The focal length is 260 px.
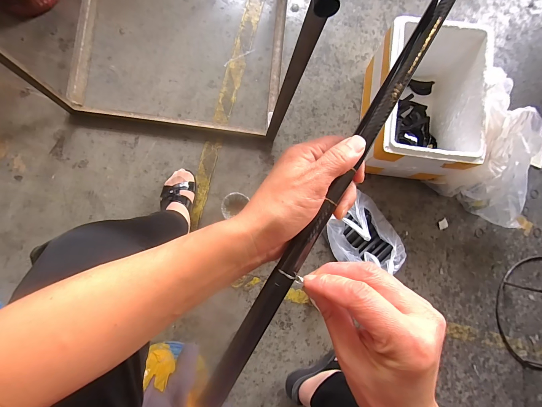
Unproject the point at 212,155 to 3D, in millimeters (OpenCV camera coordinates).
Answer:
(-165, -134, 740)

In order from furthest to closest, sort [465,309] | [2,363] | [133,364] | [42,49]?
1. [465,309]
2. [42,49]
3. [133,364]
4. [2,363]

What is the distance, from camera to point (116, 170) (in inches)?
27.37

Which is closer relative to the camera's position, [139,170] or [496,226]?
[139,170]

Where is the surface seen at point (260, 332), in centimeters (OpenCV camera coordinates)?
(-0.8, 10.2, 20.6)

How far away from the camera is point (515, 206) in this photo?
71.7 cm

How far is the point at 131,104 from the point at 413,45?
2.362ft

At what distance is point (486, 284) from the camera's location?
805 mm

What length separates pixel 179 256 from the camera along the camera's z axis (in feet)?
0.626

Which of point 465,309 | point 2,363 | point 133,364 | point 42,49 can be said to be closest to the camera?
point 2,363

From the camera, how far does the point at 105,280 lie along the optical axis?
0.600 feet

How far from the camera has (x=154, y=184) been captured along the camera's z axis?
0.706m

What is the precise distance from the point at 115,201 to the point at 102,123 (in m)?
0.213

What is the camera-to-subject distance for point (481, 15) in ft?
2.857

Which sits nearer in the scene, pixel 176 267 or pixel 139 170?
pixel 176 267

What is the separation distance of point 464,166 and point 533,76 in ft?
2.053

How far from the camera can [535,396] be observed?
814mm

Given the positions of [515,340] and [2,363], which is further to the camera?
[515,340]

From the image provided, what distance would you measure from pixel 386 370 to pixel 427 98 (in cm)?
85.4

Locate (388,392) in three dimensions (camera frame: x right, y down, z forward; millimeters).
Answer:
(70, 113, 156)

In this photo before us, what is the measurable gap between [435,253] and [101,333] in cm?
87.0

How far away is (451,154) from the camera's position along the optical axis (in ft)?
1.851

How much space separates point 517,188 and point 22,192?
1.267m
